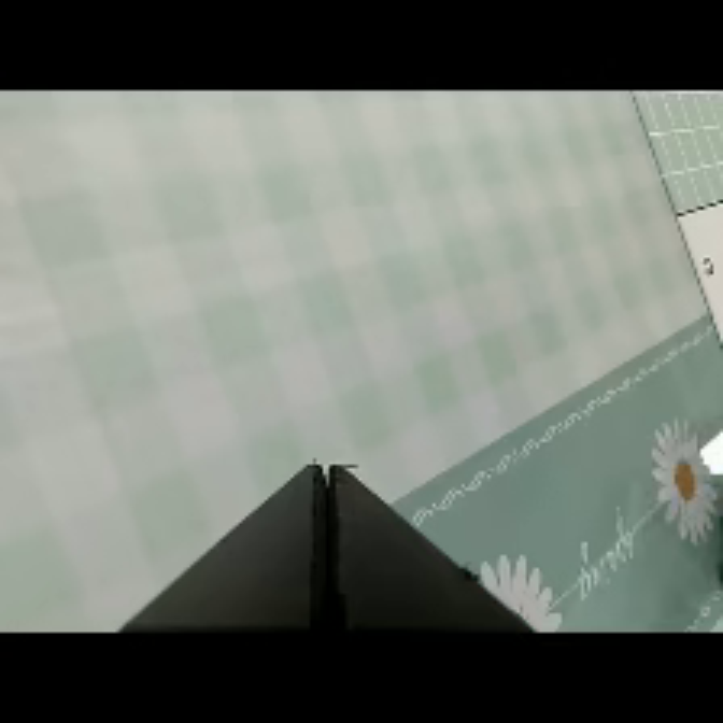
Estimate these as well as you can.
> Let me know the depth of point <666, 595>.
around 69.6 cm
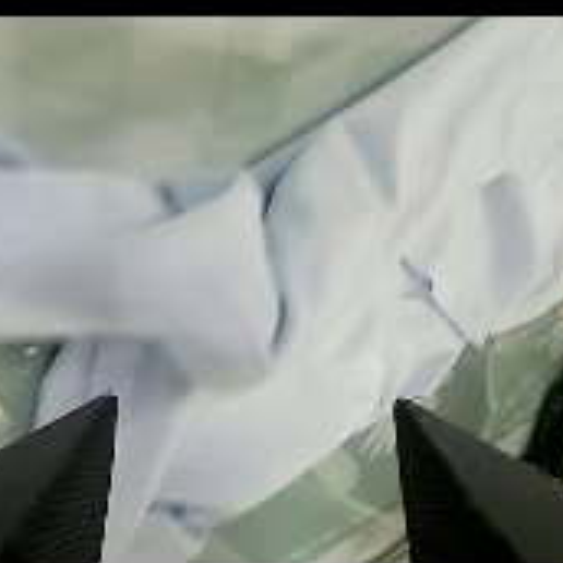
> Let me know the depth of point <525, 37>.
around 43.9 cm
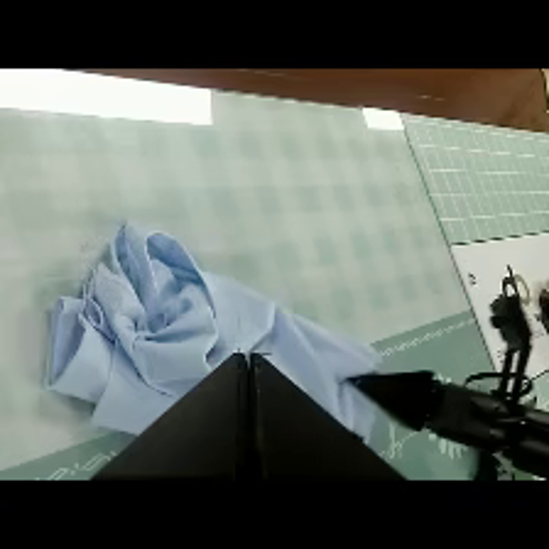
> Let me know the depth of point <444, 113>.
around 349.6 cm
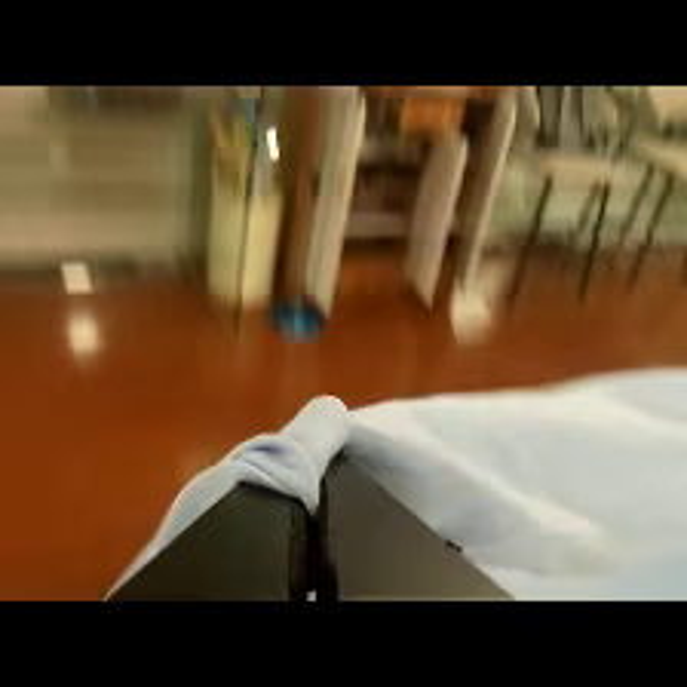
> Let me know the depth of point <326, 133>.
around 153.8 cm
